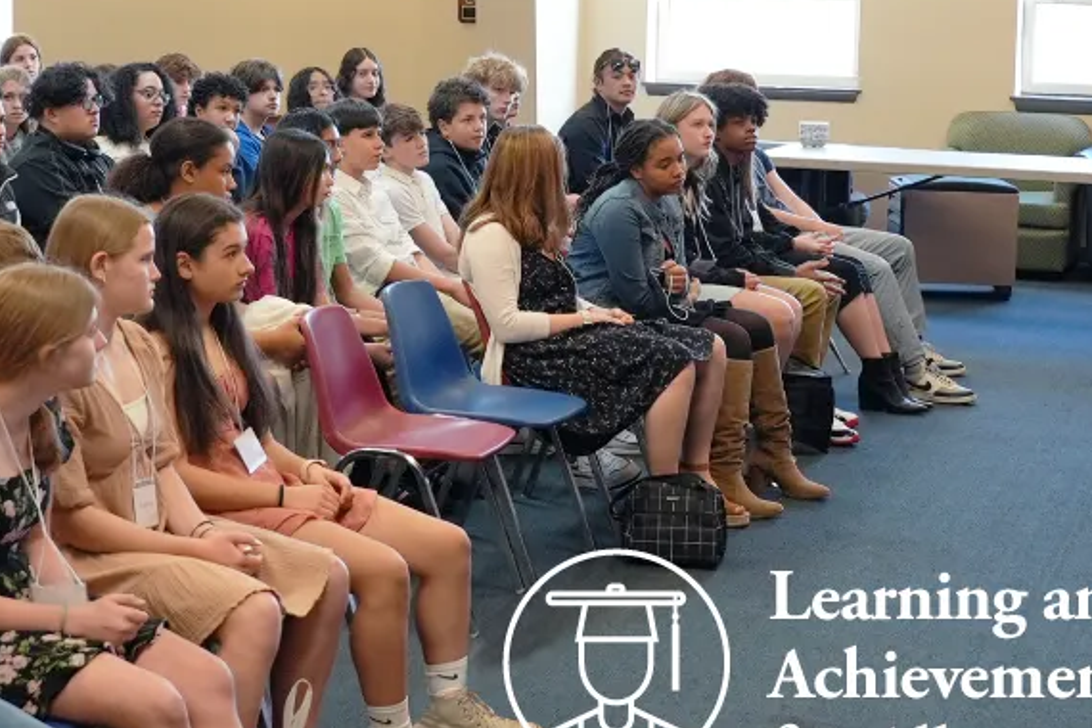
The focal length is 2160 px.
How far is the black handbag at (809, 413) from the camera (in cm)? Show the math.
Edges: (807, 373), (809, 453)
Actual size ~ 24.9 cm
Apparent size = sqrt((809 - 807)**2 + (453 - 373)**2) = 80 px
Depth = focal length * actual size / apparent size = 2160 * 24.9 / 80 = 672.3 cm
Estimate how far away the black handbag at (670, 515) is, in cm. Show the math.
Edges: (613, 516), (726, 516)
Actual size ~ 28.6 cm
Apparent size = 726 - 613 = 113 px
Depth = focal length * actual size / apparent size = 2160 * 28.6 / 113 = 546.7 cm
